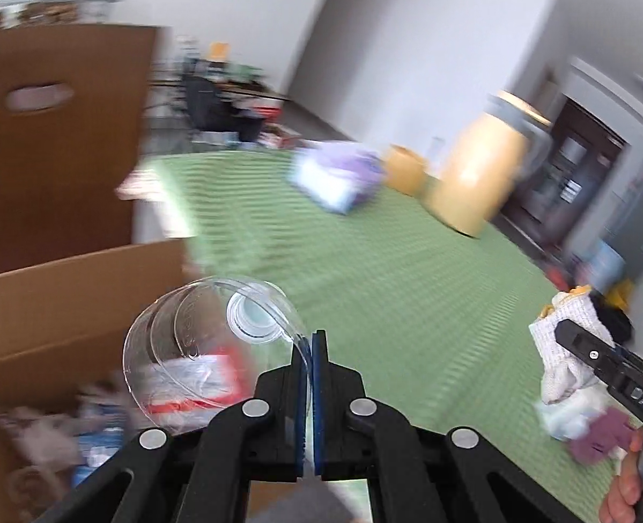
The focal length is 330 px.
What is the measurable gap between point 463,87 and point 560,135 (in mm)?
2495

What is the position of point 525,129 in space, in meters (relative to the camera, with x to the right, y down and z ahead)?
(0.410, -0.261, 0.532)

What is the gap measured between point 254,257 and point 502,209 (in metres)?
5.19

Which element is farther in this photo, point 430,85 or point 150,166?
point 430,85

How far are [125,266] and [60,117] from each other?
0.961ft

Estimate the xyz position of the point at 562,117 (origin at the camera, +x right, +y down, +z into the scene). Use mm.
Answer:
(3564, -2083, 3556)

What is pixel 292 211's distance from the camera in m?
0.44

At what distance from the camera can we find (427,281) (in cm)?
44.6

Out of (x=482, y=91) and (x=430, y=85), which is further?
(x=430, y=85)

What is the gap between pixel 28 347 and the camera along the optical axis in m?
0.22

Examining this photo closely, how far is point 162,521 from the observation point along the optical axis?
0.158 ft

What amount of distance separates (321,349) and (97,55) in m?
0.52

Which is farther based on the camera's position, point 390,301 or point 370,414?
point 390,301

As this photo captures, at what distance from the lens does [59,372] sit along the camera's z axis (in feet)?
0.87

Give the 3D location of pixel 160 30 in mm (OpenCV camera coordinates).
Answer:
(-250, -366, 381)

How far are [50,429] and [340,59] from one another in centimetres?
410.0

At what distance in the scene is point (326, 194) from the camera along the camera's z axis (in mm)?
475

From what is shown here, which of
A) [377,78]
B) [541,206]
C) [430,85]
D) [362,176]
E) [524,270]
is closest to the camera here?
[362,176]

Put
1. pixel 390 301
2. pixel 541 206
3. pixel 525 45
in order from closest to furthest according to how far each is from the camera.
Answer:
pixel 390 301 < pixel 525 45 < pixel 541 206

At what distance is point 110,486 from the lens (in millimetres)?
47

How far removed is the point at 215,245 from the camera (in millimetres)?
325

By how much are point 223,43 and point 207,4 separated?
36.7 cm

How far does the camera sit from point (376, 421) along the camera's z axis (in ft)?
0.24
